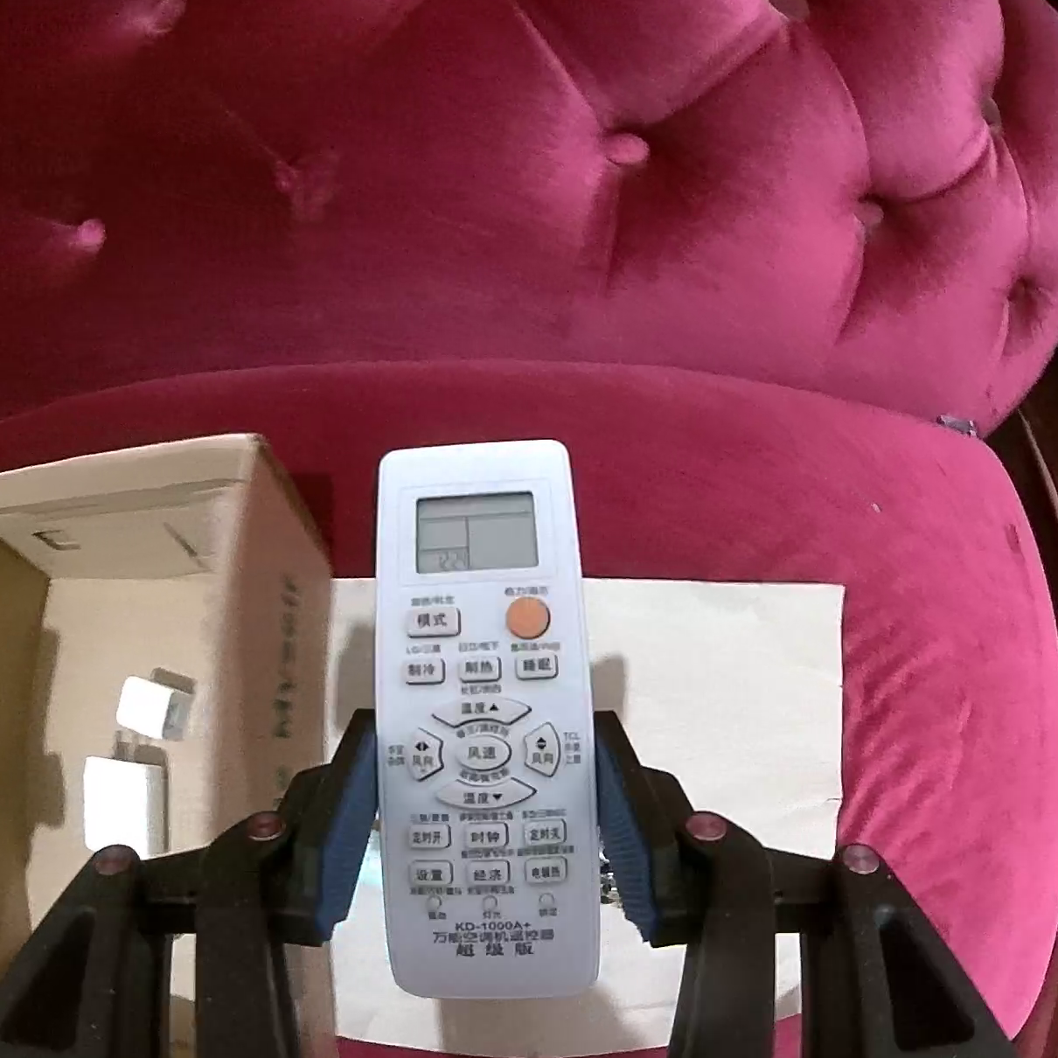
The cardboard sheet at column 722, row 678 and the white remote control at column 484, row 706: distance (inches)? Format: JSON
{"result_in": 7.2}
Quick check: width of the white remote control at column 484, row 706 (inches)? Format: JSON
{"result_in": 1.8}
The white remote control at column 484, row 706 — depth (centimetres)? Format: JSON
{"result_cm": 10.8}
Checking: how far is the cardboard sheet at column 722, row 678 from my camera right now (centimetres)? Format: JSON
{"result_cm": 24.6}
